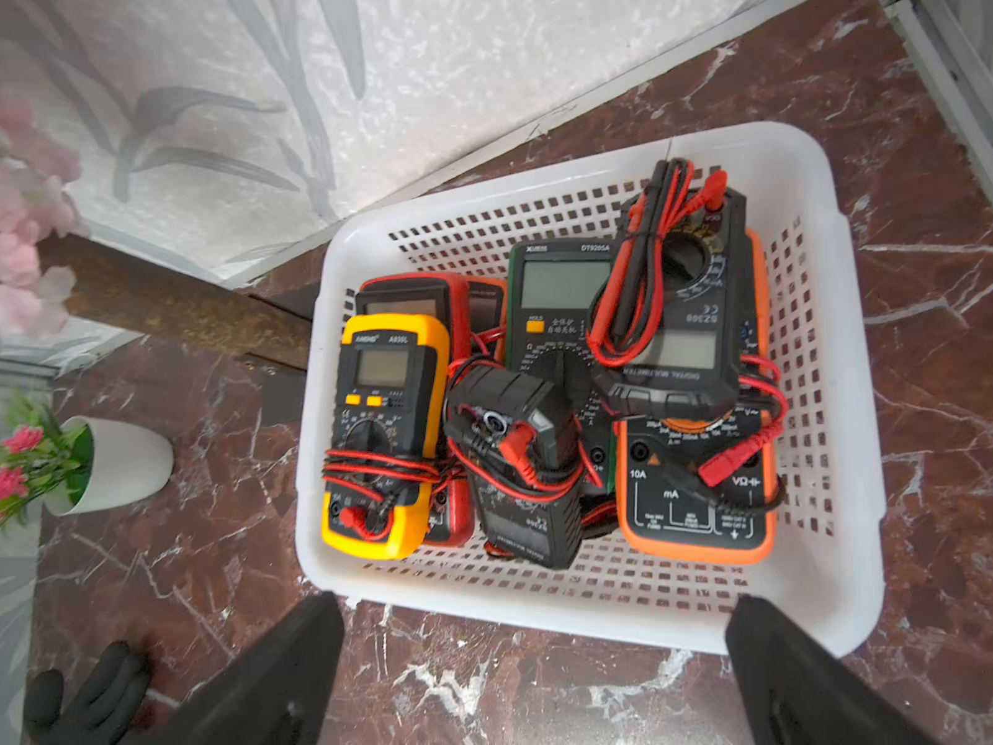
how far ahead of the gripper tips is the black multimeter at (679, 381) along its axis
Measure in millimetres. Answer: 105
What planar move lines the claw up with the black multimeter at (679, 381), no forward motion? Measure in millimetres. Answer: right 65, up 1
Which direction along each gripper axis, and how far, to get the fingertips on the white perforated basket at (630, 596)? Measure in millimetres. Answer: right 54, down 121, forward 97
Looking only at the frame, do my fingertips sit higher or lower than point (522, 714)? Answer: Higher.
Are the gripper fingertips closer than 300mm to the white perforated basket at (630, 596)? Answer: Yes.
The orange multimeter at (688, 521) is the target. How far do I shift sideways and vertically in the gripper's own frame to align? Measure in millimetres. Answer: right 77, down 67
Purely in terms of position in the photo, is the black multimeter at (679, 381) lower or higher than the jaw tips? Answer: Higher.
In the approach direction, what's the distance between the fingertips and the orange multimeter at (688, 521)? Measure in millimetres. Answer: 95
